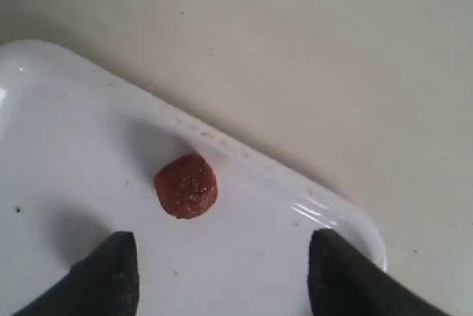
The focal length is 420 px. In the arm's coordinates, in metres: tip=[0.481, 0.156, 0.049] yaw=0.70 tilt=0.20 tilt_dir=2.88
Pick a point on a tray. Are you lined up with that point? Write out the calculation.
Tray: at (58, 146)
Where the gripper would land: (238, 192)
Gap right in the image ≈ -0.080 m
Gap up in the image ≈ 0.017 m
Image right, in the arm's axes = (cos(yaw), sin(yaw)) = (cos(0.70), sin(0.70)) = (0.765, 0.644)
Image up, in the arm's axes = (-sin(yaw), cos(yaw)) = (-0.644, 0.765)
Move = gap right * image right + gap up * image up = -0.080 * (0.765, 0.644) + 0.017 * (-0.644, 0.765) = (-0.072, -0.039) m
New position = tip + move = (0.481, 0.156) + (-0.072, -0.039) = (0.409, 0.117) m
Distance to move = sqrt((-0.072)^2 + (-0.039)^2) = 0.082 m
Lined up (within 0.02 m)? 0.082 >= 0.02, so no
